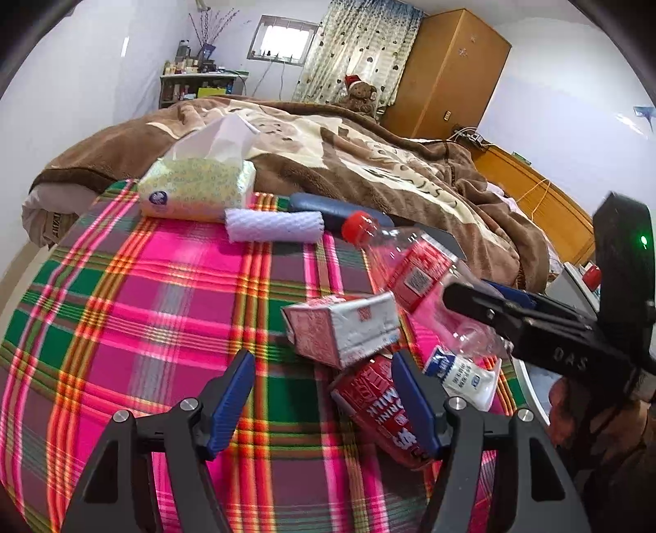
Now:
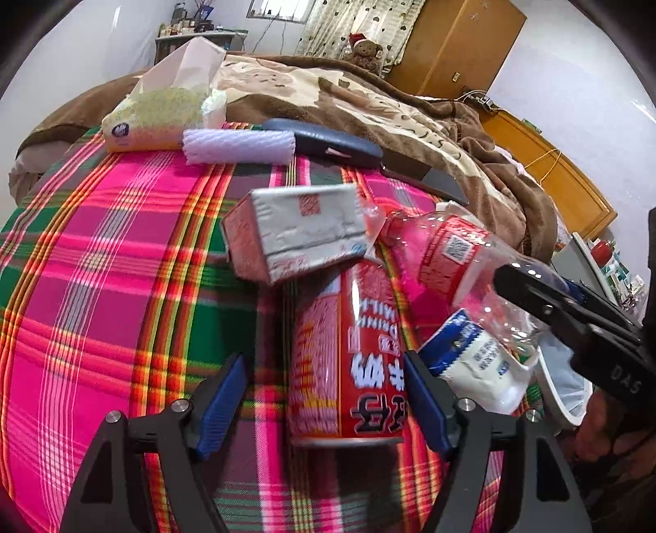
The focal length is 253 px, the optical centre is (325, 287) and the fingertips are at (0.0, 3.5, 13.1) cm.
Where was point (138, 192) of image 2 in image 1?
[188, 268]
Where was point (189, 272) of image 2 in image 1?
[256, 350]
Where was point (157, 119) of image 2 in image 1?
[196, 192]
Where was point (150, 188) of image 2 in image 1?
[199, 265]
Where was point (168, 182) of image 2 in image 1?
[216, 259]
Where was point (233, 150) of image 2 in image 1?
[273, 232]
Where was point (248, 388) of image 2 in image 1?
[317, 436]
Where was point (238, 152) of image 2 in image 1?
[276, 234]
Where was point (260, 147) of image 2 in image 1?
[295, 229]
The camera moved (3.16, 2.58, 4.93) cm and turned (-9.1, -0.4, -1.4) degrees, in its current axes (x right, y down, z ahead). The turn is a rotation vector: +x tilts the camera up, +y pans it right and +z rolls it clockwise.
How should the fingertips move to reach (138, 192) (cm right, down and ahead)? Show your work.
Match in image 1: (188, 268)
Lens distortion: too large to triangulate
Depth: about 15.9 cm
Right of the camera: about -15.8 cm
Down from the camera: about -8.1 cm
Offset = (right, down, depth) - fingertips = (-15.8, -8.1, 15.9) - (0.0, 3.5, 13.1) = (-15.8, -11.6, 2.8) cm
Between the fingers? no
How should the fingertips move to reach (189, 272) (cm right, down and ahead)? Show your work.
Match in image 1: (256, 350)
Lens distortion: too large to triangulate
Depth: about 13.9 cm
Right of the camera: about -8.3 cm
Down from the camera: about -1.0 cm
Offset = (right, down, depth) - fingertips = (-8.3, -1.0, 13.9) - (0.0, 3.5, 13.1) = (-8.3, -4.5, 0.8) cm
Between the fingers? no
